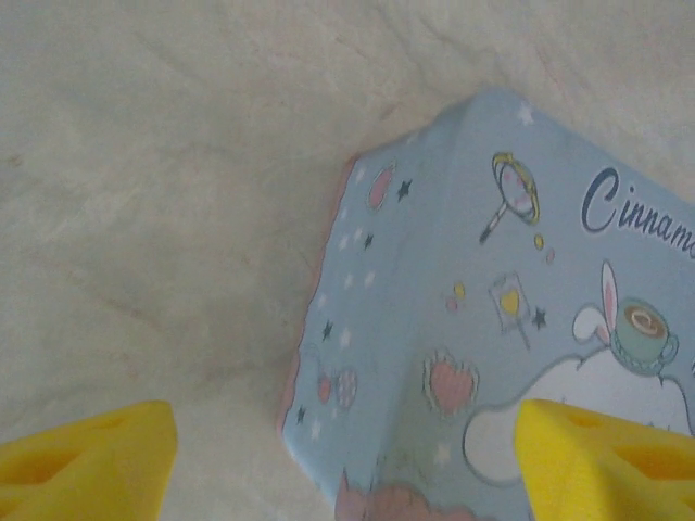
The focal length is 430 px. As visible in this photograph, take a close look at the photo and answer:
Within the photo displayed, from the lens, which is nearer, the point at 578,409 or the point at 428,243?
the point at 578,409

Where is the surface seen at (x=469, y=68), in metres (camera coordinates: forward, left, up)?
(0.203, -0.062, 0.093)

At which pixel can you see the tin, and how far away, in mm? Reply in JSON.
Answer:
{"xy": [456, 326], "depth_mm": 106}

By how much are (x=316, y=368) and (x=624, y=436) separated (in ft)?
0.30

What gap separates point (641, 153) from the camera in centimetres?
26.4

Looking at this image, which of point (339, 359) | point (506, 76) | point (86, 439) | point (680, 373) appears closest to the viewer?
point (86, 439)

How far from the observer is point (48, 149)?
0.13m

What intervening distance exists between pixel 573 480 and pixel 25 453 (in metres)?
0.09

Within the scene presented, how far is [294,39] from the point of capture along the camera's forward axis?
0.542 feet

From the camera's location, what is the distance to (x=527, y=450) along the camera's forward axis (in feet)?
0.29

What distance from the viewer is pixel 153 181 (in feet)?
0.47

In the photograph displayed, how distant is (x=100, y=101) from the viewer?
0.450ft

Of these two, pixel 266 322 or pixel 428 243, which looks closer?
pixel 428 243

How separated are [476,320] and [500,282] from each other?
0.041 feet

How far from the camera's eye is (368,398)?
0.356 feet

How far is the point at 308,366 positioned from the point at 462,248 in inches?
2.93

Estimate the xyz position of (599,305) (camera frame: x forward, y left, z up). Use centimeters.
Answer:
(13.0, -8.0, -1.3)

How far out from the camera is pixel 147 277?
144 mm
